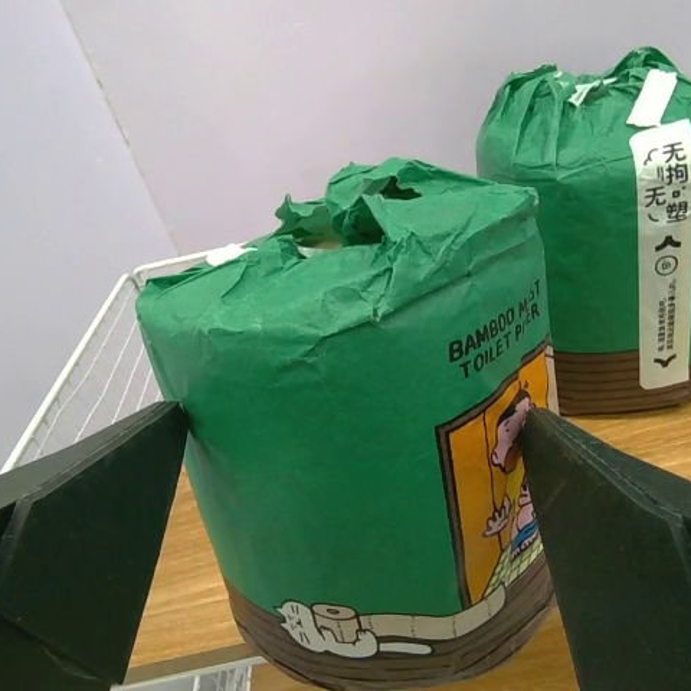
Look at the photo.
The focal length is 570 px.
If the green-wrapped paper towel roll located at column 637, row 151 were shoved to the right across the picture, would it head toward the edge or the middle? Format: JSON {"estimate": "the edge"}
To touch the green wrapping located at column 359, row 380, would the camera have to travel farther than the green-wrapped paper towel roll located at column 637, row 151 is from it? Format: JSON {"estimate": "no"}
Which side of the gripper, left or right, faces toward the green-wrapped paper towel roll located at column 637, row 151 in the camera image? Format: JSON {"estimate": "right"}
